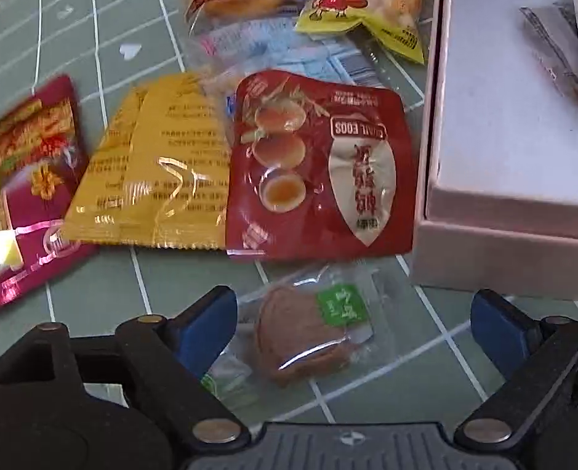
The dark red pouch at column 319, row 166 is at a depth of 172 mm.
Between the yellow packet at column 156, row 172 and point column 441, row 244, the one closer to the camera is point column 441, row 244.
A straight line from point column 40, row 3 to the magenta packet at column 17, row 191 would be 218 mm long.
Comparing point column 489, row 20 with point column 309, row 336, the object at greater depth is point column 489, row 20.
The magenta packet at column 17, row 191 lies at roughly 206 mm from the camera.
